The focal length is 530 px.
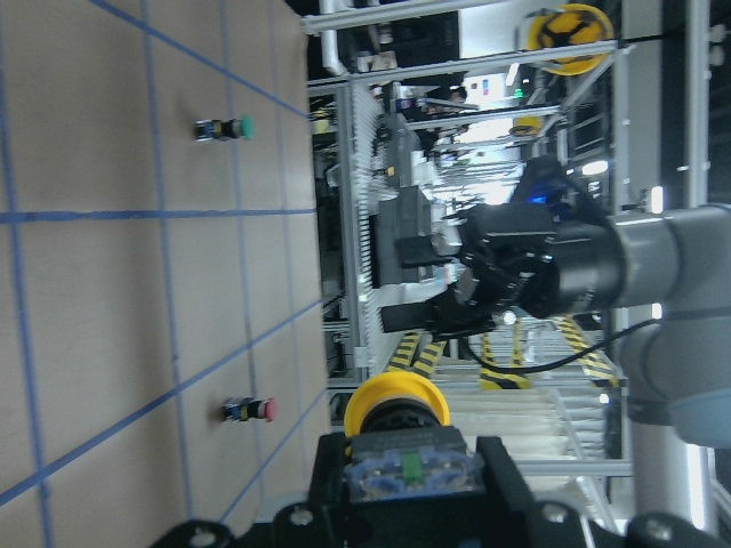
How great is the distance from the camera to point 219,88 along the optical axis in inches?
35.21

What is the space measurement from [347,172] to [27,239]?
1575 millimetres

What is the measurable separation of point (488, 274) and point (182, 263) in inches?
20.47

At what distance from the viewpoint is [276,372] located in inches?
43.09

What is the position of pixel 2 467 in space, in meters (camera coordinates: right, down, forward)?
(-0.314, 0.164, 0.452)

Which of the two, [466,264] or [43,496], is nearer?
[466,264]

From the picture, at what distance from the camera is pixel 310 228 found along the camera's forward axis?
4.469 feet

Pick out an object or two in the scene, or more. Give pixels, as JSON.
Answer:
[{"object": "yellow cap", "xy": [396, 392]}]

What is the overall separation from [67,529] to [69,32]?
1.668 ft

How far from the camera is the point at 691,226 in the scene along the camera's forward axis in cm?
40.6

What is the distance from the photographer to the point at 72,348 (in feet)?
1.774

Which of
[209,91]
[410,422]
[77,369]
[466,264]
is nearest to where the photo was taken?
[410,422]

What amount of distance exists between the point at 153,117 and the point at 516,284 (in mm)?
553

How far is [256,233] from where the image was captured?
1.018 metres

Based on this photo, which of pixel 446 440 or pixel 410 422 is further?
pixel 410 422

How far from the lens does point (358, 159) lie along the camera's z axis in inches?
81.32

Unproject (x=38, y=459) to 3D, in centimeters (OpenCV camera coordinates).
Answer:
(-30.7, 17.0, 49.0)

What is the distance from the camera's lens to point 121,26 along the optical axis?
0.645 m
